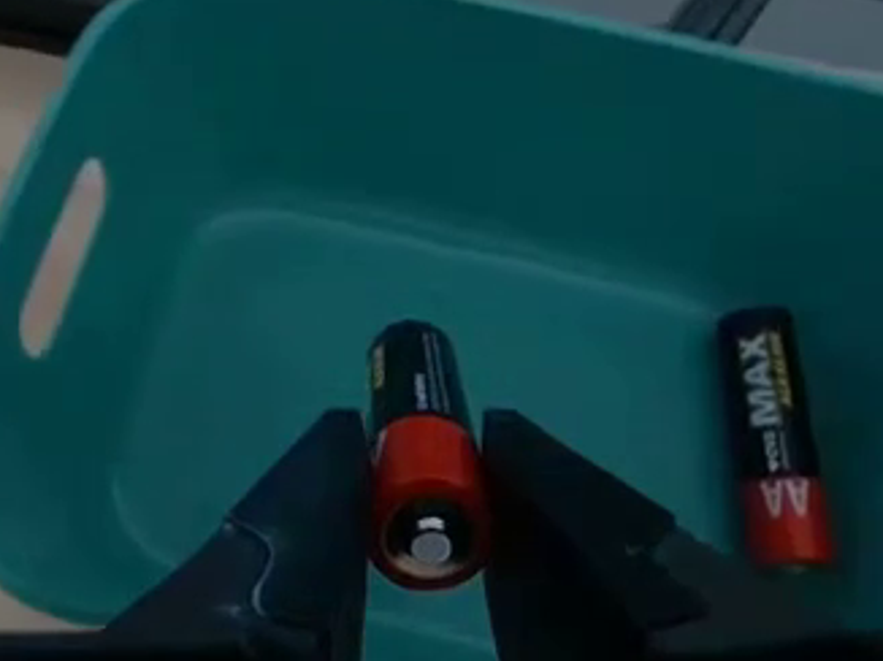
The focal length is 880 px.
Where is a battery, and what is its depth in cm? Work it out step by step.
Position in the image: (789, 537)
Edge pixels: (750, 311), (793, 567)
Size in the image = sqrt((793 - 750)^2 + (567 - 311)^2) = 260 px
True size ≈ 4.9 cm
Distance from the camera = focal length * true size / size in the image = 880 * 4.9 / 260 = 16.6 cm
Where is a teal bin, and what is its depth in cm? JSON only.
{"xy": [391, 147], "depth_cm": 17.4}
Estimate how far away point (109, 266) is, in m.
0.155
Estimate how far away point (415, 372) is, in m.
0.114
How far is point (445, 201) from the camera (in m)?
0.185
